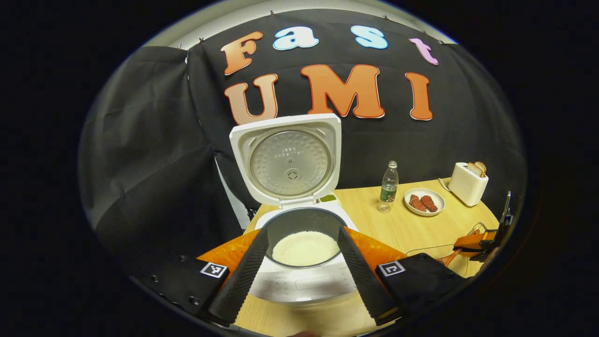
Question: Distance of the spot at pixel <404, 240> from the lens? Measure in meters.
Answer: 0.335

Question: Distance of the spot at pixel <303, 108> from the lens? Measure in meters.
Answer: 0.608

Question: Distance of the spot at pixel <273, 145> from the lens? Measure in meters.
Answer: 0.304

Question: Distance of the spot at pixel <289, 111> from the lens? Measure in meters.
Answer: 0.626

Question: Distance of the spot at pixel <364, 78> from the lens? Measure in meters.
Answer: 0.473

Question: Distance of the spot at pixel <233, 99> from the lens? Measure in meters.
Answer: 0.652

